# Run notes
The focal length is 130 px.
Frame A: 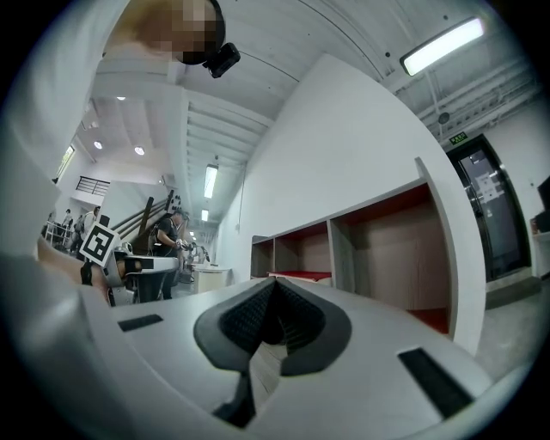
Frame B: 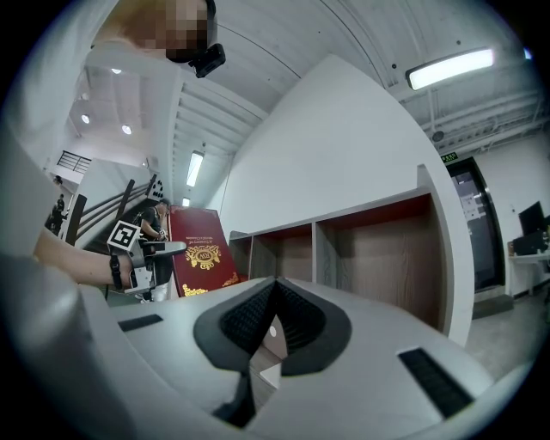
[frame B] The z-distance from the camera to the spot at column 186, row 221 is 0.4 m.
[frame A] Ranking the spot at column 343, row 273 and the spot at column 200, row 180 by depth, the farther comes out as the spot at column 200, row 180.
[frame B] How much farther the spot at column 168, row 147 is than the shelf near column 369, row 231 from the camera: 1.5 m.
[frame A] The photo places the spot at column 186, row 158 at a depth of 2.2 m.
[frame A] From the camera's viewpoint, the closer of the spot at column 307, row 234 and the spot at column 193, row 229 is the spot at column 307, row 234.
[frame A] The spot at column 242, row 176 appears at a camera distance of 2.4 m.
